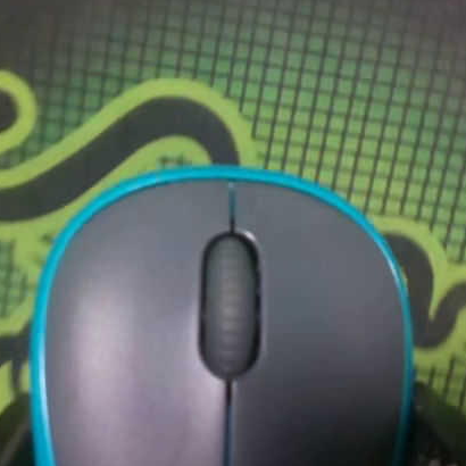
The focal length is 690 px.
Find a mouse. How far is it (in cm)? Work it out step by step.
Position in the image: (222, 344)
Endpoints: (31, 340), (412, 340)
Span in the image = 412 − 31 = 381 px
True span ≈ 5.7 cm
Depth = focal length × true span ÷ span in the image = 690 × 5.7 ÷ 381 = 10.3 cm
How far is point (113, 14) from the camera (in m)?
0.14
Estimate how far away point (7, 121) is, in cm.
14.0
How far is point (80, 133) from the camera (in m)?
0.14
